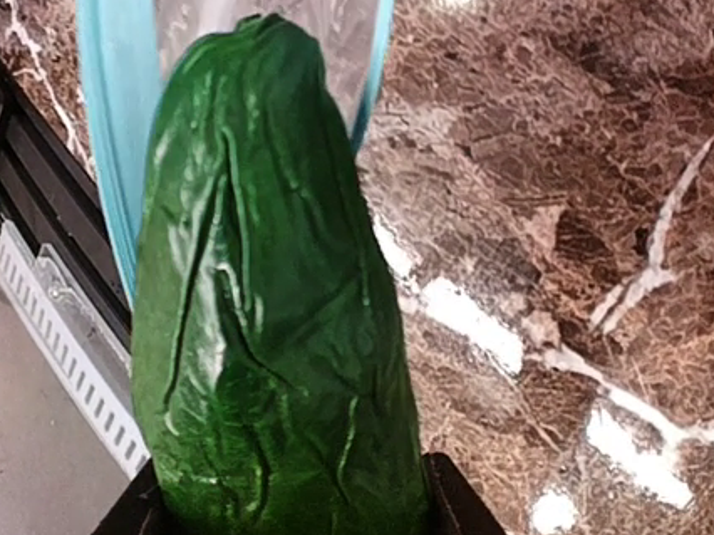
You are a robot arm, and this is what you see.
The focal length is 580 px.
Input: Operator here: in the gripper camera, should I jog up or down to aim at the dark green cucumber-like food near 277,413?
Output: Up.
